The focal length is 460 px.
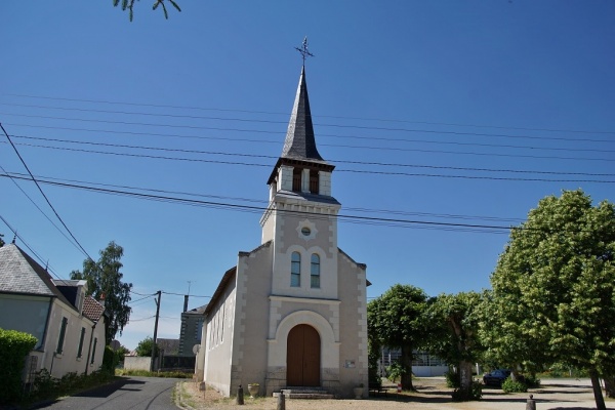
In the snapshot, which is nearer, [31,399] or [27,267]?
[31,399]

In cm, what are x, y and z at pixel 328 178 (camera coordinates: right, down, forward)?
(117, -146, 2572)

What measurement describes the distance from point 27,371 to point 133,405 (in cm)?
413

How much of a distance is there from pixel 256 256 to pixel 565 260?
1342 centimetres

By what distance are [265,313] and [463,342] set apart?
11606 mm

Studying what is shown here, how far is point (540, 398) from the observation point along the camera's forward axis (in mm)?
26531

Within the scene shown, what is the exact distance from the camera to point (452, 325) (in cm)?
2614

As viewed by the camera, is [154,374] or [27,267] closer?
[27,267]

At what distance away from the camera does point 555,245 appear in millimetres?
16953

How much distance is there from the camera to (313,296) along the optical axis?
75.6 ft

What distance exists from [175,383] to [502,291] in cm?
2481

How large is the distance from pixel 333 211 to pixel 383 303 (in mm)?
8414

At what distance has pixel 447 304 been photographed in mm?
25656

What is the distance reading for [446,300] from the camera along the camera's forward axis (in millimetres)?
26031

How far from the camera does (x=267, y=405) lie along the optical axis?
17906 millimetres

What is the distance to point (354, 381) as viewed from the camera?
73.2 ft

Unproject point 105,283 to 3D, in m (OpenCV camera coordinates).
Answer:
(-21.67, 8.39, 49.25)

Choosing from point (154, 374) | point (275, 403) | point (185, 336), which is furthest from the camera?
point (185, 336)

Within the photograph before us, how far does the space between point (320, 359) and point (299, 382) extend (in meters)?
1.46

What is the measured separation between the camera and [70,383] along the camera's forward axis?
22578 mm

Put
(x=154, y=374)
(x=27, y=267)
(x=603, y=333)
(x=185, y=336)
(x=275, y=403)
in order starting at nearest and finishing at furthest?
1. (x=603, y=333)
2. (x=275, y=403)
3. (x=27, y=267)
4. (x=154, y=374)
5. (x=185, y=336)

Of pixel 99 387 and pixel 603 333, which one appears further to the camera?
pixel 99 387

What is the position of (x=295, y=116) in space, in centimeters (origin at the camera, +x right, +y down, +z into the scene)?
(-71, -537, 2788)
